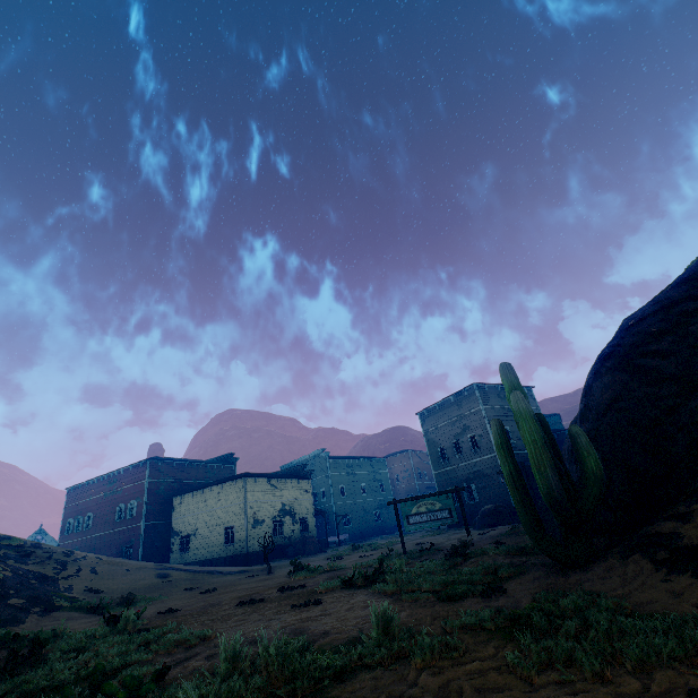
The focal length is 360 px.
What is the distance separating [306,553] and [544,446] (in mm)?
30686

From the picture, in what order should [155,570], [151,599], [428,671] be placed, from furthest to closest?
[155,570], [151,599], [428,671]

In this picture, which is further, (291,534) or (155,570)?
(291,534)

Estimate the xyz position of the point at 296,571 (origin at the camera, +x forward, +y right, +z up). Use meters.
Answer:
(15.29, -2.22, -9.51)

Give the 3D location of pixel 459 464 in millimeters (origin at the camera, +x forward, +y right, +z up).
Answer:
(32688, 9975, -10516)

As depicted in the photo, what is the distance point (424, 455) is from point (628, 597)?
74.3 m

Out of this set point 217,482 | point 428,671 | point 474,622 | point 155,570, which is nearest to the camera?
point 428,671

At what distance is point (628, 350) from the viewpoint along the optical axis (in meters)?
9.46

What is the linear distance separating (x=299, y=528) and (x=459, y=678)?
3686 cm

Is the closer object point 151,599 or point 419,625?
point 419,625

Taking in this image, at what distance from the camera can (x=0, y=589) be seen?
41.4 ft

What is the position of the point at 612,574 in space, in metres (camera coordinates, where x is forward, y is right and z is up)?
(5.50, 3.98, -3.43)

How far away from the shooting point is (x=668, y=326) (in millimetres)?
8873

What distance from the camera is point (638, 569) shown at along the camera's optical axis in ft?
17.1

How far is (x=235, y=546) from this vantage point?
30.8 meters

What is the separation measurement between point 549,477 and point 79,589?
20224 mm

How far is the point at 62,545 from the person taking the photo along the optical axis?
133 feet

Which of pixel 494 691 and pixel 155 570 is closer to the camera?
pixel 494 691

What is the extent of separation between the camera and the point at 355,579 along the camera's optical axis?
30.8 feet

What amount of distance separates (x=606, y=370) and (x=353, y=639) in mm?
8978

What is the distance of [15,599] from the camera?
1246cm

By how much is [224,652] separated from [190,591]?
47.6ft

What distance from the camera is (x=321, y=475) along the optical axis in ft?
176
